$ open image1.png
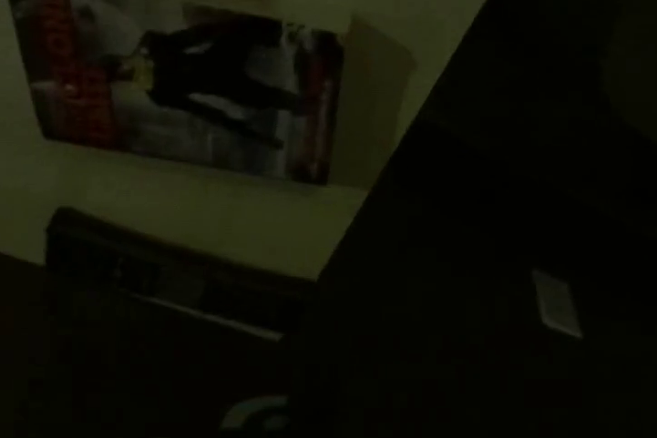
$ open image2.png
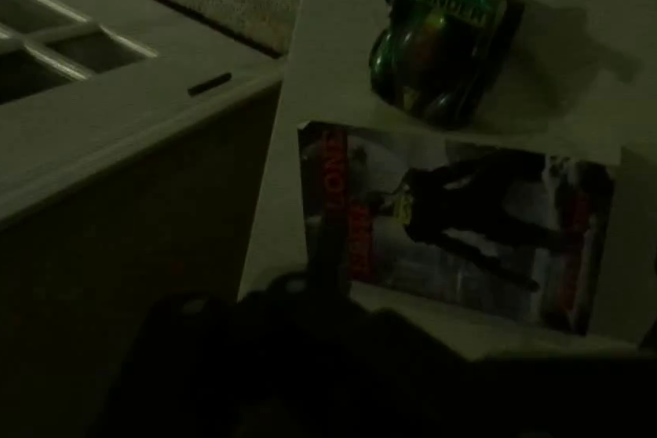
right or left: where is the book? Right.
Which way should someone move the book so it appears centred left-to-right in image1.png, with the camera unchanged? Right.
